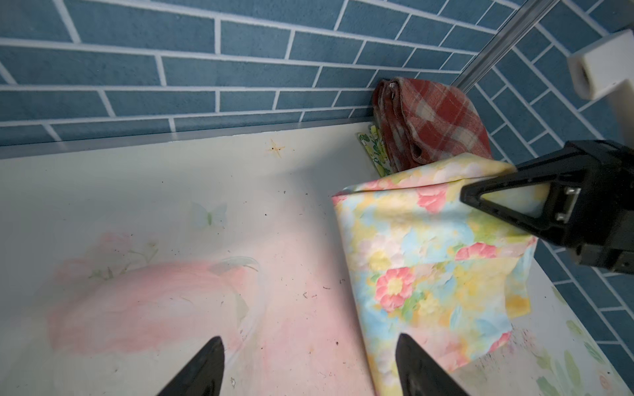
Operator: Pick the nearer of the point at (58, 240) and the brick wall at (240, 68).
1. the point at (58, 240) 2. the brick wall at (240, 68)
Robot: 1
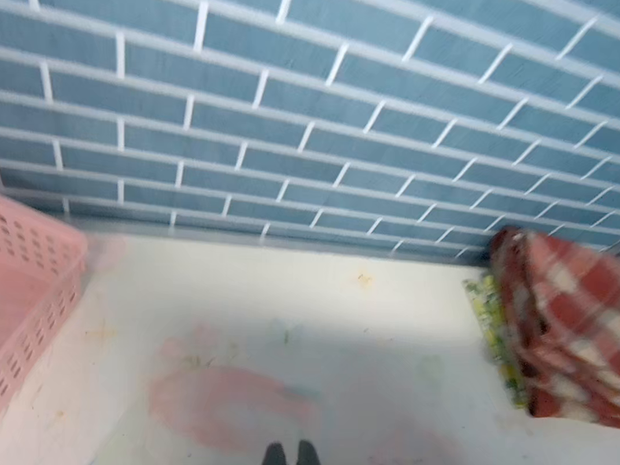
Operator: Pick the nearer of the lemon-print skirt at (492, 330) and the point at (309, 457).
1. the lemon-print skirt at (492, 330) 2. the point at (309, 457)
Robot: 2
